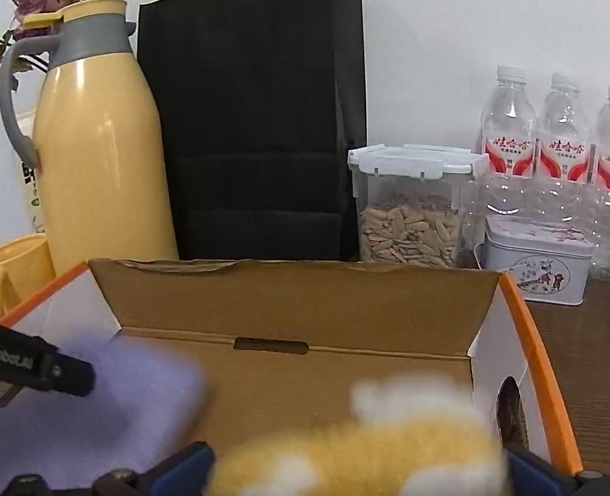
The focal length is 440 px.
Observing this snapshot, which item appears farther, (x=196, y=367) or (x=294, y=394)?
(x=196, y=367)

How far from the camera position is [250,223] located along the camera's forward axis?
47.5 centimetres

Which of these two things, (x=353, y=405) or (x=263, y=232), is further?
(x=263, y=232)

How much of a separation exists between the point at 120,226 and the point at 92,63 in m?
0.16

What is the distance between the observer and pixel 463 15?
0.43 metres

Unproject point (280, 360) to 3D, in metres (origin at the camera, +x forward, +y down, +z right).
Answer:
(0.305, 0.079, -0.018)

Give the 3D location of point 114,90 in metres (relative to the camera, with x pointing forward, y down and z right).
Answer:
(0.363, -0.154, -0.178)

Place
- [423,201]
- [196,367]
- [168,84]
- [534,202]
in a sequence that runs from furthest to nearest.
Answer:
[168,84] > [534,202] > [423,201] > [196,367]

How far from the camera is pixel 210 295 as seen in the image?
324mm

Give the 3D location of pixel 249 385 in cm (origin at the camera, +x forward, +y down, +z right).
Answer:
(28.1, 9.0, -3.8)

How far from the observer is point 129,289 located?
0.34 meters

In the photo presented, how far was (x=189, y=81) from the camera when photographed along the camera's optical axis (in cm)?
45.8

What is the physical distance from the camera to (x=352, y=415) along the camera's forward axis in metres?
0.25

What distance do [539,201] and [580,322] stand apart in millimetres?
144

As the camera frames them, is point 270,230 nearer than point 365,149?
No

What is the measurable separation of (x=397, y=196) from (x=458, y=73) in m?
0.19

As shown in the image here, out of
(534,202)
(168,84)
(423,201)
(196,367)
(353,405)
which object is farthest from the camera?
(168,84)

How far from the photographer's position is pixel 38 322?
27.6cm

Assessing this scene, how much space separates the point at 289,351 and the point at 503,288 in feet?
0.52

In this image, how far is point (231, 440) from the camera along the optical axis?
23.2 centimetres

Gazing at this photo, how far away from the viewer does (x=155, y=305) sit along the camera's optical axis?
341mm

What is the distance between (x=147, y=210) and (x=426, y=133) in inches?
12.57

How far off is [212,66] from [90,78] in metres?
0.14
